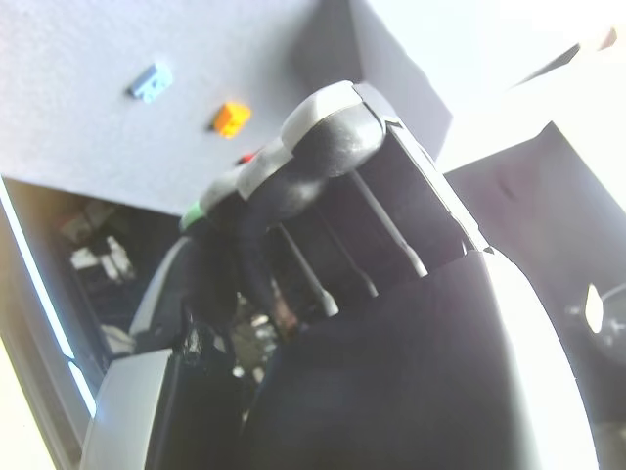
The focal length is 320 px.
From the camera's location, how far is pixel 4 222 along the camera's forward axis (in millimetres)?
486

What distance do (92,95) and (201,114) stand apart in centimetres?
10.4

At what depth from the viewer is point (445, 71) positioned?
25.0cm

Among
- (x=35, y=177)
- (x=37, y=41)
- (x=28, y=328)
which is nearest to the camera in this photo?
(x=37, y=41)

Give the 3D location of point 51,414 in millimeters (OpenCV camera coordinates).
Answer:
(-360, 209, 399)

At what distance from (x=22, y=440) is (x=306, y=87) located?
545mm

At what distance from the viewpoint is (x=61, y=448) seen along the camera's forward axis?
0.39m

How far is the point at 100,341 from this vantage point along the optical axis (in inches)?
20.23

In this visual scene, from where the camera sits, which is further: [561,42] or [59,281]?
[59,281]

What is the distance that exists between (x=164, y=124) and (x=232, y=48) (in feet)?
0.35

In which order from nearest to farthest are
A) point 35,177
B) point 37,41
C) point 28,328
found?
point 37,41
point 35,177
point 28,328

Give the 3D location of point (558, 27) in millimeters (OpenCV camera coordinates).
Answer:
(167, -166, 235)

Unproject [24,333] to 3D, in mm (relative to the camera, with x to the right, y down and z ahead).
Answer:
(-421, 113, 427)

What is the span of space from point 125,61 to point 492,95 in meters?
0.29

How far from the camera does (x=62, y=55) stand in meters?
0.22

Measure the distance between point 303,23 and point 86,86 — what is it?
0.20 metres

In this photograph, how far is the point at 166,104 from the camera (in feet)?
1.02

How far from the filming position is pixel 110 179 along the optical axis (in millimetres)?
363

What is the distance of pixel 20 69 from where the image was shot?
0.21 meters

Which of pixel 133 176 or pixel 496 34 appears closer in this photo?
pixel 496 34

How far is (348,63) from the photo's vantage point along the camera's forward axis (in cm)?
40.0

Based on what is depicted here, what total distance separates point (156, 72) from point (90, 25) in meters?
0.06

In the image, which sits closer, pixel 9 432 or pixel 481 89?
pixel 481 89
